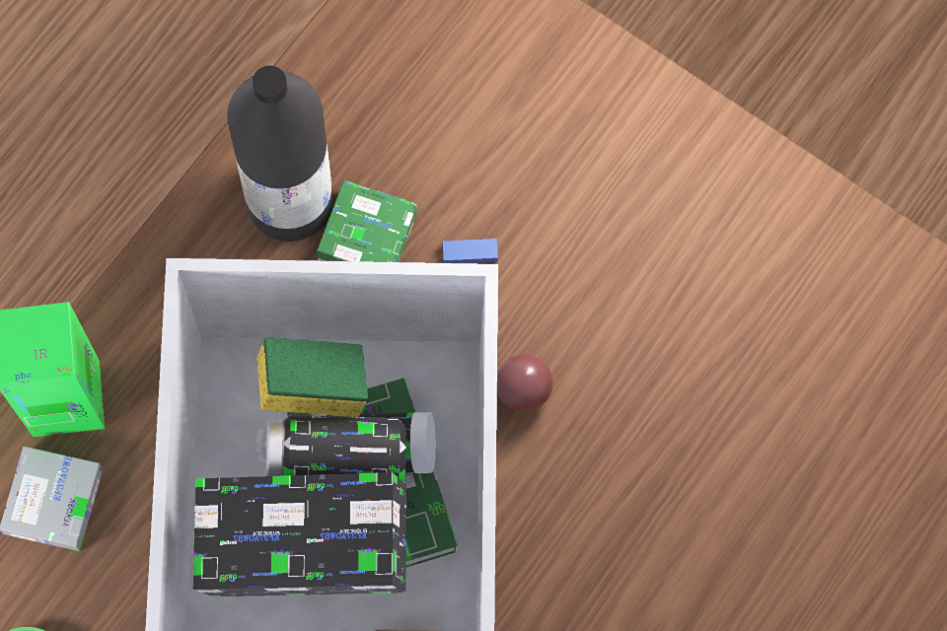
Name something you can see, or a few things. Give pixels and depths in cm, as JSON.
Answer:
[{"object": "jar", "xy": [334, 446], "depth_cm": 199.3}, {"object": "bottle", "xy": [281, 154], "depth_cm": 201.4}]

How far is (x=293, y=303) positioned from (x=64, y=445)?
0.927 feet

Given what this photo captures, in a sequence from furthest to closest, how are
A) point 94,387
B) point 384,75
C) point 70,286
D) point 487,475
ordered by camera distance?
point 70,286 → point 384,75 → point 94,387 → point 487,475

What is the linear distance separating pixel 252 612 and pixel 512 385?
0.33m

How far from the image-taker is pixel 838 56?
10.214 ft

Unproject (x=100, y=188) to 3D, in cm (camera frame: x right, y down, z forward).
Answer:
(-51.1, -17.4, 303.3)

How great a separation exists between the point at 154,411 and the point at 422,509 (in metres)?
0.29

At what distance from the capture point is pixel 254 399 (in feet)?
7.18

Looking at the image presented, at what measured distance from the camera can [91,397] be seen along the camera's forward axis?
2097 millimetres

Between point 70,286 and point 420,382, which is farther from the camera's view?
point 70,286

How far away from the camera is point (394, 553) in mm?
1909

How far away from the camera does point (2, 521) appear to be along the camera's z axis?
83.68 inches

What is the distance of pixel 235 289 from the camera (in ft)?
6.73

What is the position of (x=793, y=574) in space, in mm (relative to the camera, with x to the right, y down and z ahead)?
(311, 252, 2152)

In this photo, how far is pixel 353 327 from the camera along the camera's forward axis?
2.17 meters

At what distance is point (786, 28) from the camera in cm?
312.4

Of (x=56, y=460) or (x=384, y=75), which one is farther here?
(x=384, y=75)

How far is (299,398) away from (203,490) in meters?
0.12
